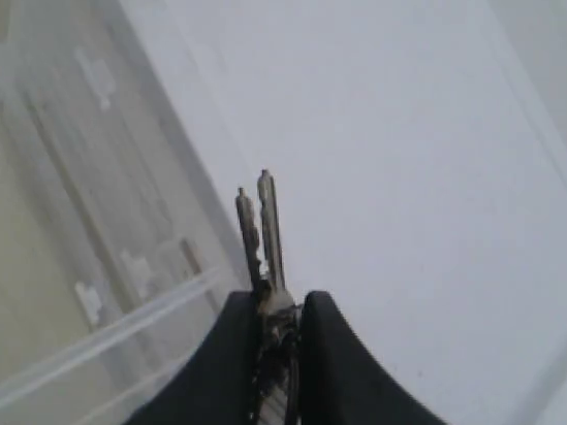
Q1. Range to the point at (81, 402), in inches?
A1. about 14.6 inches

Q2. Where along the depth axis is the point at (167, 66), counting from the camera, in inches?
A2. about 8.1 inches

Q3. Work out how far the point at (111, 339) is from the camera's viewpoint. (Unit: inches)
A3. about 15.4 inches

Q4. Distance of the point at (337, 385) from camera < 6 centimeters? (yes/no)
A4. no

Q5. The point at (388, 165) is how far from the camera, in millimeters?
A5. about 254 millimeters

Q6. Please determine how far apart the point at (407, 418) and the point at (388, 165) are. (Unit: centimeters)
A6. about 19.4 centimeters

